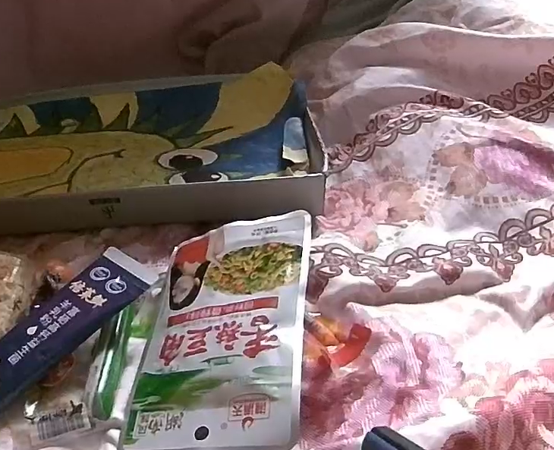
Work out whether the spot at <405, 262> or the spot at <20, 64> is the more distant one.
the spot at <20, 64>

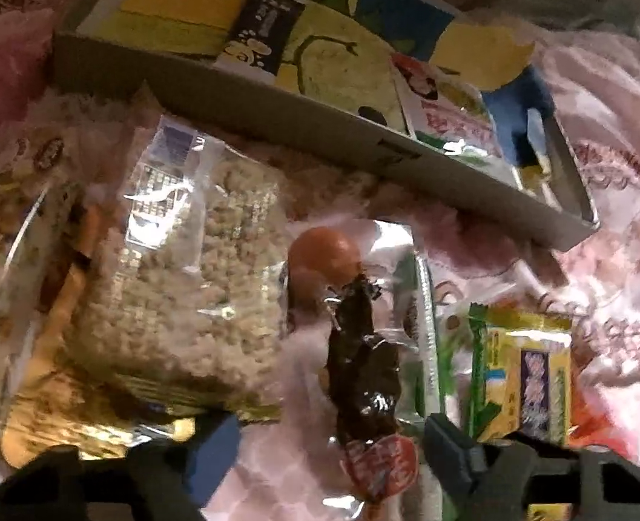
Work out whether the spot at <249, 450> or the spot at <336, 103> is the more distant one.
the spot at <336, 103>

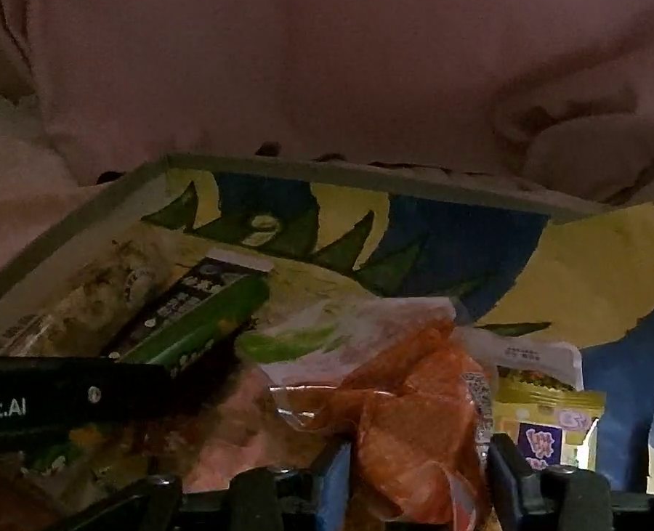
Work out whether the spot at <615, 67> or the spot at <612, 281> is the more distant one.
the spot at <615, 67>

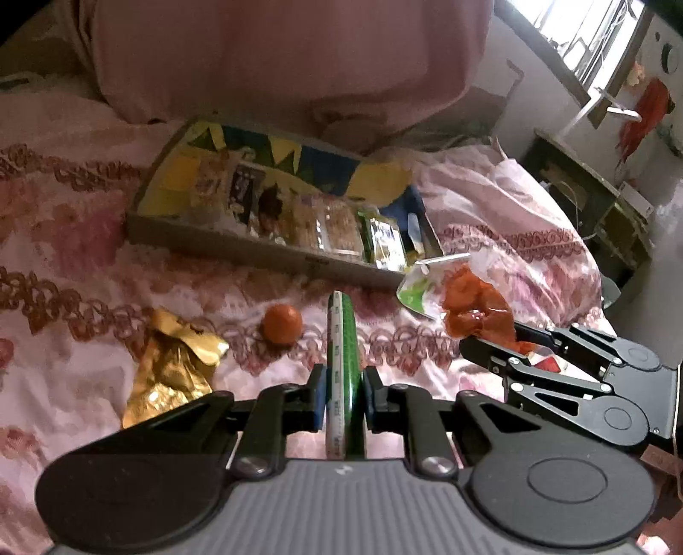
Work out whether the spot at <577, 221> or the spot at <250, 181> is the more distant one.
the spot at <577, 221>

